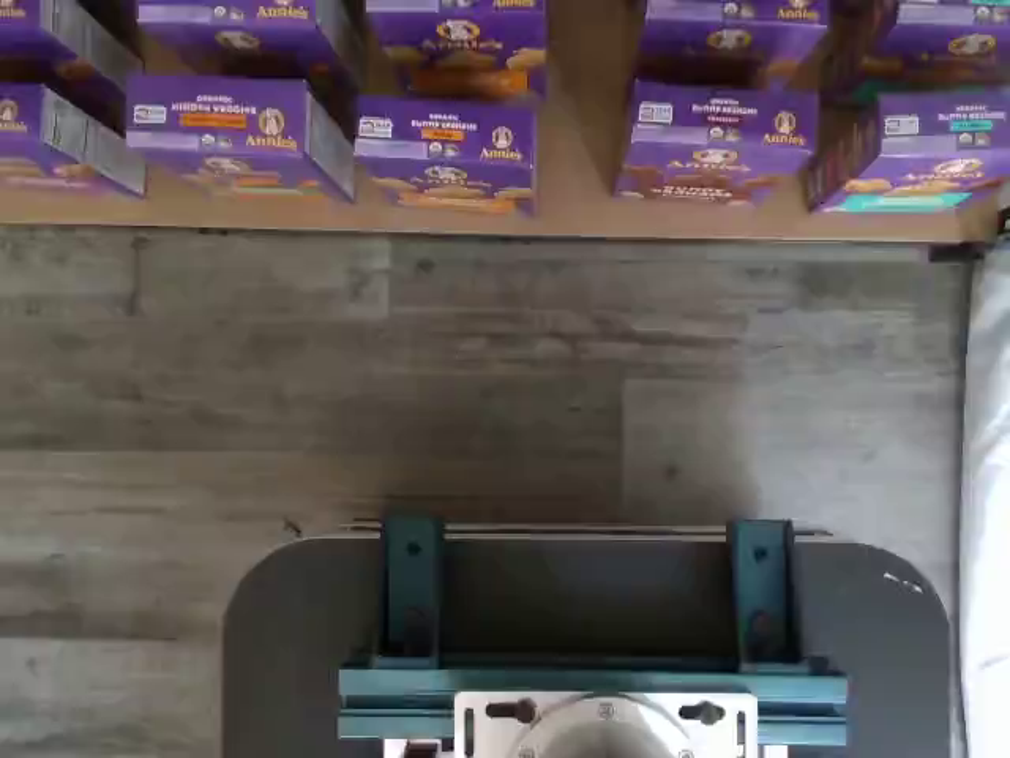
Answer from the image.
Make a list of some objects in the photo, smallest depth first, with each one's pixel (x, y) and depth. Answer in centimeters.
purple snack box: [919, 152]; 70.9 cm
purple snack box: [474, 157]; 71.5 cm
purple snack box: [723, 146]; 71.6 cm
purple snack box: [229, 136]; 71.7 cm
purple snack box: [46, 142]; 73.3 cm
purple snack box: [739, 41]; 74.5 cm
purple snack box: [942, 41]; 74.5 cm
purple snack box: [317, 41]; 76.0 cm
purple snack box: [57, 43]; 77.4 cm
purple snack box: [486, 49]; 78.4 cm

